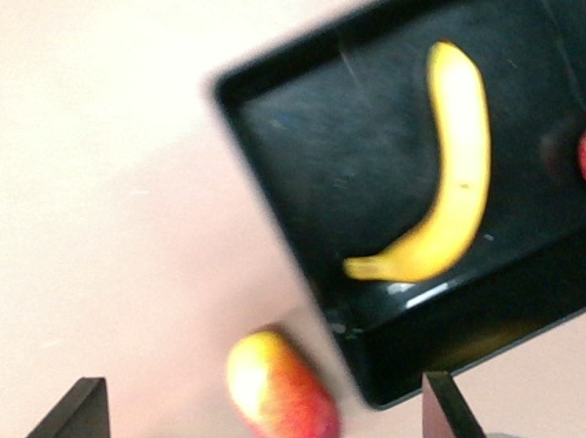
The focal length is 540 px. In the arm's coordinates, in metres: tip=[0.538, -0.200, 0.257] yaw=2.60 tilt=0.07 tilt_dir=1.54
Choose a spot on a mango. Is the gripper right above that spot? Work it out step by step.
Mango: pixel (281, 396)
Going straight down, the gripper lands at: (279, 215)
Gap right in the image: about -0.001 m
Gap up in the image: about -0.128 m
Image right, in the arm's axes = (cos(yaw), sin(yaw)) = (cos(2.60), sin(2.60)) = (-0.857, 0.516)
Image up, in the arm's axes = (-sin(yaw), cos(yaw)) = (-0.516, -0.857)
Move = gap right * image right + gap up * image up = -0.001 * (-0.857, 0.516) + (-0.128) * (-0.516, -0.857) = (0.067, 0.109) m
Goal = tip + move = (0.538, -0.200) + (0.067, 0.109) = (0.605, -0.091) m
Length of the move = sqrt(0.067^2 + 0.109^2) = 0.128 m
Lined up (within 0.02 m)? 0.128 >= 0.02, so no
